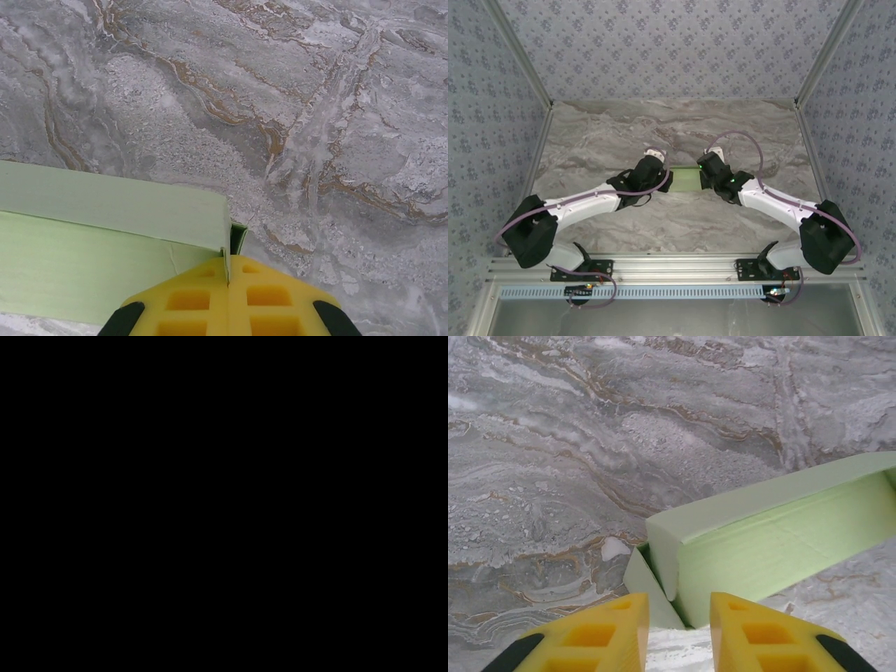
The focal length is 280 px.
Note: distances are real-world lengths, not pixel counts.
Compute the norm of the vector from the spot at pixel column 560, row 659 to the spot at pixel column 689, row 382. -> 29.0 centimeters
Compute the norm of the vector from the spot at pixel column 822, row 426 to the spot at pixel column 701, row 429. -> 15.3 centimeters
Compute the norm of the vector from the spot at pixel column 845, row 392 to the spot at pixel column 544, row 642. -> 42.3 centimeters
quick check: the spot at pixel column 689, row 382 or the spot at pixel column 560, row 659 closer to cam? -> the spot at pixel column 560, row 659
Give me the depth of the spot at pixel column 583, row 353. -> 27.6 centimeters
